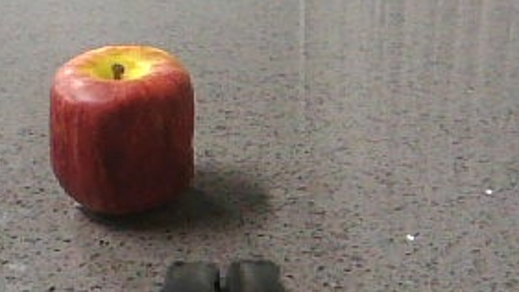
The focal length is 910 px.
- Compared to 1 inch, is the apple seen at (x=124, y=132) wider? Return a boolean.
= True
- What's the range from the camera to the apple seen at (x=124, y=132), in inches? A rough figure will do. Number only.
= 15
